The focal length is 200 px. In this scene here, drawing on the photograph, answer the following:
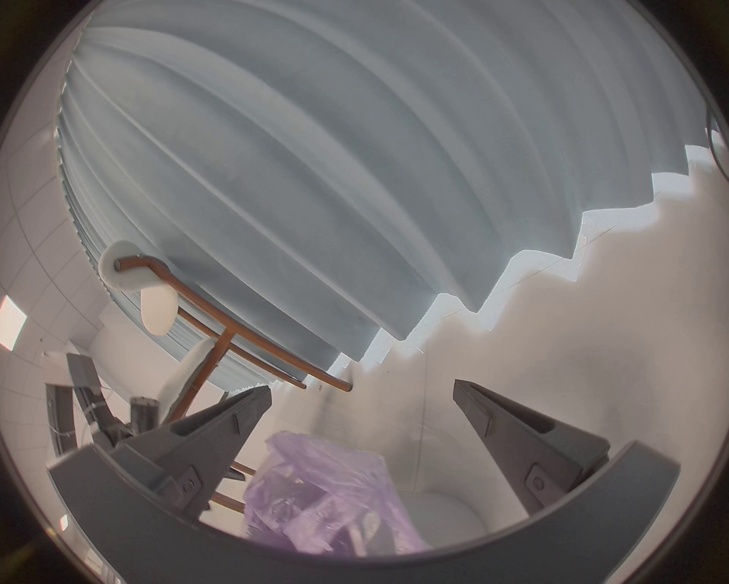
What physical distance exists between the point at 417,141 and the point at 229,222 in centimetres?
43.9

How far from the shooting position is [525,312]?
296 millimetres

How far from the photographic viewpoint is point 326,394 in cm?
65.7

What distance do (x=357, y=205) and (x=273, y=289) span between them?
289 millimetres

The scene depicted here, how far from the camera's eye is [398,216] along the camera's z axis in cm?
27.2

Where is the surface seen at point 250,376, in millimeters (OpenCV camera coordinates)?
(-811, 597, 1224)

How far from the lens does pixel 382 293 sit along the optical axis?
0.433 meters

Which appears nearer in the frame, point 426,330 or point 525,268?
point 525,268

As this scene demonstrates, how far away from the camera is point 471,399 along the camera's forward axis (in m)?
0.076

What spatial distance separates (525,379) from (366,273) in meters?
0.347

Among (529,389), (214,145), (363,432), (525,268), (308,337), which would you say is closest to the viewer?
(529,389)

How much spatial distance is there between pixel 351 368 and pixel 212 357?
428 millimetres

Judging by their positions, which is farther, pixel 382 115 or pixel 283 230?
pixel 283 230

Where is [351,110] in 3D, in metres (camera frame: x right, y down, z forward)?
(-0.018, -0.258, 0.219)

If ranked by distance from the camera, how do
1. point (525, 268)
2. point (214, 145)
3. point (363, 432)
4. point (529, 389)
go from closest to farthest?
point (529, 389) < point (214, 145) < point (525, 268) < point (363, 432)

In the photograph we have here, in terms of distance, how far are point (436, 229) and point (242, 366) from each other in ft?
4.324

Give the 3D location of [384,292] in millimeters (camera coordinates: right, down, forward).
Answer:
(44, 1, 434)

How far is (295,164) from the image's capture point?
0.321 meters

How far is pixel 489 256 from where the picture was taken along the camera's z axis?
1.125ft

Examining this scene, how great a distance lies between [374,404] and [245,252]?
498mm

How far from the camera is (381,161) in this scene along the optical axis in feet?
0.799

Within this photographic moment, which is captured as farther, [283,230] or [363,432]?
[363,432]

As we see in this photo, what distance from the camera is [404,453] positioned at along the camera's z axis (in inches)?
12.32
